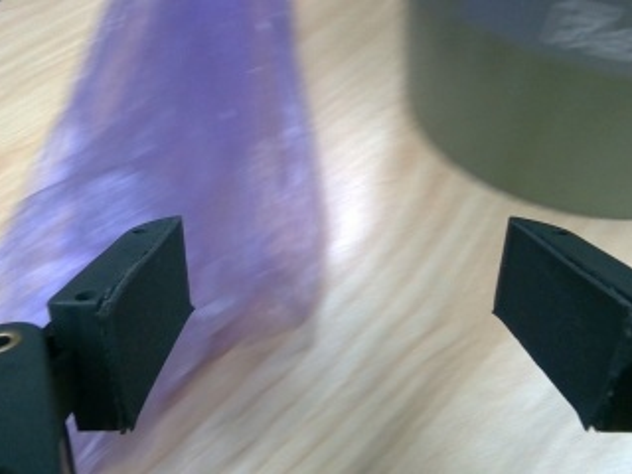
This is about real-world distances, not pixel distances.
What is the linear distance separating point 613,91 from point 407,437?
0.411ft

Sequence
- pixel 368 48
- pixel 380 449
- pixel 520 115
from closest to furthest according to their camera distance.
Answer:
pixel 380 449 < pixel 520 115 < pixel 368 48

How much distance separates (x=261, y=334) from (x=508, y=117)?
12.1 centimetres

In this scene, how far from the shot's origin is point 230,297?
0.551 ft

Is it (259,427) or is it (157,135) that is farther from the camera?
(157,135)

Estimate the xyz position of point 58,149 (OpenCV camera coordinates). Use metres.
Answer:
(-0.138, -0.047, 0.226)

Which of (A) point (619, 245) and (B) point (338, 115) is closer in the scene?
(A) point (619, 245)

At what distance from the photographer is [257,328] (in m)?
0.160

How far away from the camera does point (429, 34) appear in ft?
0.578

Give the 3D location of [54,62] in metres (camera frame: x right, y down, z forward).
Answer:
(-0.170, -0.114, 0.274)

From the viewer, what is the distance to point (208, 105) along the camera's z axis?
0.234 meters

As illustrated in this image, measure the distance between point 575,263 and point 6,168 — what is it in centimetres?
25.8

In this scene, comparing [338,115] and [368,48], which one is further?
[368,48]

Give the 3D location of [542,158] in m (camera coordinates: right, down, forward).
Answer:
(0.085, -0.029, 0.161)

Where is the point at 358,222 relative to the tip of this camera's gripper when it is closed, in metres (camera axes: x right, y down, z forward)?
(0.010, -0.008, 0.070)

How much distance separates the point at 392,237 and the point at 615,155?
0.083 meters

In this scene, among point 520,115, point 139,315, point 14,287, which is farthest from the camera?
point 14,287

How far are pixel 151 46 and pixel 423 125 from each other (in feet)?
0.607

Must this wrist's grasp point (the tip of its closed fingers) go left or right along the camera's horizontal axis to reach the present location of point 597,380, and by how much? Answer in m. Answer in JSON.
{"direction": "right", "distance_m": 0.038}

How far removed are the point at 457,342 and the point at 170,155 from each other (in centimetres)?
15.9

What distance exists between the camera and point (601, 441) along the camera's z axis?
0.422 feet

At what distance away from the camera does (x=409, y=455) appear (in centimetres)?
13.2

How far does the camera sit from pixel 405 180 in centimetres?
19.1

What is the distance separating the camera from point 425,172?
0.192 meters

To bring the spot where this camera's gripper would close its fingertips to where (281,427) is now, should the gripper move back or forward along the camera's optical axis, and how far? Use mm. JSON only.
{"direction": "forward", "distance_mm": 28}

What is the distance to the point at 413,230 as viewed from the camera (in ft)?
0.579

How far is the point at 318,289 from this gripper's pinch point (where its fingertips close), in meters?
0.058
